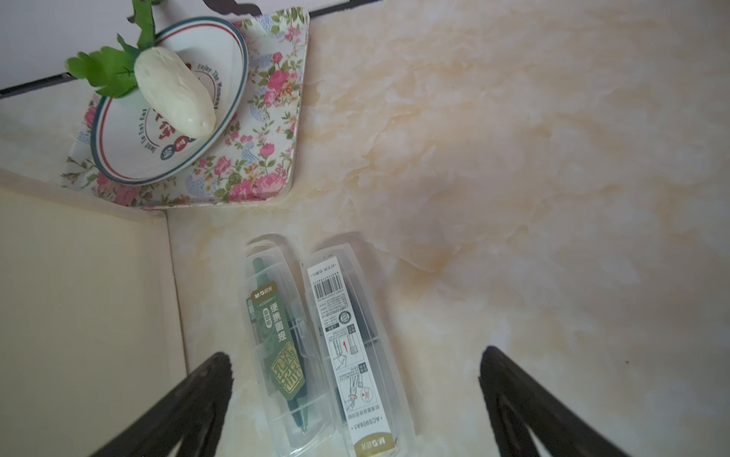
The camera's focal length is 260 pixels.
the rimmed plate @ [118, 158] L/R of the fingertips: left
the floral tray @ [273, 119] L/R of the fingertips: left
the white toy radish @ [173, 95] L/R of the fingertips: left
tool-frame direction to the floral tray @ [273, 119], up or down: up
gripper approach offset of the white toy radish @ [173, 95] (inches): 8
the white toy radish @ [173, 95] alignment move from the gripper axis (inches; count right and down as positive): (-7, -3)
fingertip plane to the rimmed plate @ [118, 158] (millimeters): 214
